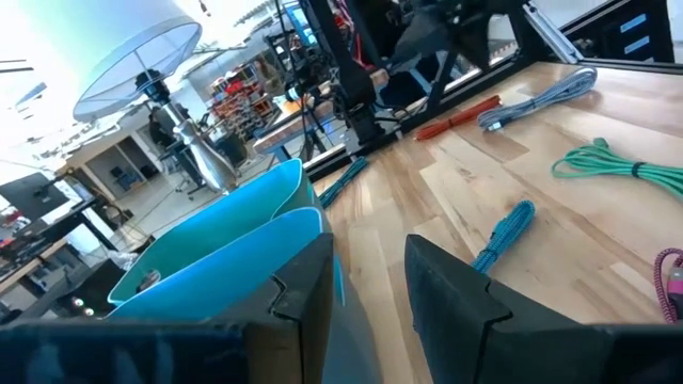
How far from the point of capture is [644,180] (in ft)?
1.042

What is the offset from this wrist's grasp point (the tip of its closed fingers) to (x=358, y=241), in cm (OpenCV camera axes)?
(1.0, 4.7, 38.7)

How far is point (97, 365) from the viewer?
3.5 centimetres

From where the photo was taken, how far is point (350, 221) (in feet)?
1.850

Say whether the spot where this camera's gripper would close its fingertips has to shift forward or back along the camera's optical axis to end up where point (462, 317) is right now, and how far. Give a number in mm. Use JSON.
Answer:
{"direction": "back", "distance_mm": 41}

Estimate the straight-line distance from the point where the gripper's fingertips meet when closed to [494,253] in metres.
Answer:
0.252

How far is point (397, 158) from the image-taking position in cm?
68.1

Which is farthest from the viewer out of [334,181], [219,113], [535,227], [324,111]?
[219,113]

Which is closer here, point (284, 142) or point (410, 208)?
point (410, 208)

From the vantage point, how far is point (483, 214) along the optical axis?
0.401 metres

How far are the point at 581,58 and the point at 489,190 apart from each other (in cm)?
39.2

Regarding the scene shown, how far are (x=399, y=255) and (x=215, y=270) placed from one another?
0.693 ft

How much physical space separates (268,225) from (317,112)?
163.8cm

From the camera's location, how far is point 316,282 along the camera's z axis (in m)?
0.072

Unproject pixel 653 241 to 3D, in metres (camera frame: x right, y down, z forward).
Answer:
(0.242, 0.036, 0.266)

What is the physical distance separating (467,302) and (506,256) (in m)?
0.299

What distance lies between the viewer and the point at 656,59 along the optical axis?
28.59 inches

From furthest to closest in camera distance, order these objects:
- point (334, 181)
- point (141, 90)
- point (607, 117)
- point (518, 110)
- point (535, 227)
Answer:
point (334, 181)
point (141, 90)
point (518, 110)
point (607, 117)
point (535, 227)

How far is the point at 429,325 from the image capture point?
0.086m

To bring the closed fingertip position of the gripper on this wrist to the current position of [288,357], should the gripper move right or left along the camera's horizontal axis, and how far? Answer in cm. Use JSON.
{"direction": "left", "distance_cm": 1.8}

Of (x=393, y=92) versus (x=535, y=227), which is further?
(x=393, y=92)

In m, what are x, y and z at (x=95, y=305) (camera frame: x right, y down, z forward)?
(-2.232, 0.993, 3.072)

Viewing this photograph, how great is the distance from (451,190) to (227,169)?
44.1cm

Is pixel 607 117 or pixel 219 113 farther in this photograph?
pixel 219 113

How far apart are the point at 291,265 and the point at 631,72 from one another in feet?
2.039

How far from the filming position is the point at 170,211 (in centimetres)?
504.9

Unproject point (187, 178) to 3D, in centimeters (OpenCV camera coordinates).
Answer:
(-243.1, -25.8, 534.8)
